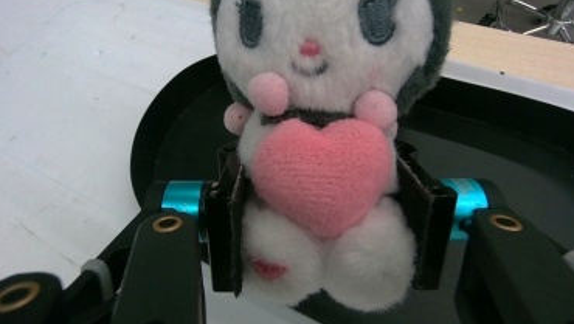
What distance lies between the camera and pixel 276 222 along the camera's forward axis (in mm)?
79

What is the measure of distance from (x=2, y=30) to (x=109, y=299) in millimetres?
413

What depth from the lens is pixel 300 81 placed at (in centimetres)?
7.7

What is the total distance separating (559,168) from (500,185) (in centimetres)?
3.6

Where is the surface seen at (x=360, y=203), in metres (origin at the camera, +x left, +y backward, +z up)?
(-0.016, -0.076, -0.009)

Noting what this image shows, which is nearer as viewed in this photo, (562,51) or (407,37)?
(407,37)

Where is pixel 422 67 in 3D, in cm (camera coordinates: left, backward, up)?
(-3.1, -7.7, 2.2)

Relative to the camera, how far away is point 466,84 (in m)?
0.200

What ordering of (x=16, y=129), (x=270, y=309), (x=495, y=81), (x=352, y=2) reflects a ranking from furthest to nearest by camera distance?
1. (x=16, y=129)
2. (x=495, y=81)
3. (x=270, y=309)
4. (x=352, y=2)

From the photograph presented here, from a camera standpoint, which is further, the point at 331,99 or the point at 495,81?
the point at 495,81

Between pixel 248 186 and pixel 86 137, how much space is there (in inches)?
8.73

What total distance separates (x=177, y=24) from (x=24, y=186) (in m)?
0.184

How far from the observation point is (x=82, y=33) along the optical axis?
1.046 ft

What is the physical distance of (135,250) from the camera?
0.060 metres

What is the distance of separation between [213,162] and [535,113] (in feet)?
0.644

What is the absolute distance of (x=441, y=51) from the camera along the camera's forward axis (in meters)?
0.077

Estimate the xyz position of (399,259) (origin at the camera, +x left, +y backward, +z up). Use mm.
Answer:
(-25, -77, -22)

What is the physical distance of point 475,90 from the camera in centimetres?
20.0

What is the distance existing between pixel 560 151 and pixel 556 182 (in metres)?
0.021

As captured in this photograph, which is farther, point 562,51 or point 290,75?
point 562,51

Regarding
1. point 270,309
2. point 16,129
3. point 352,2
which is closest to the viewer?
point 352,2

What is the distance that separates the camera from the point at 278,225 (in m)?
0.079

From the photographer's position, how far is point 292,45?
2.93 inches
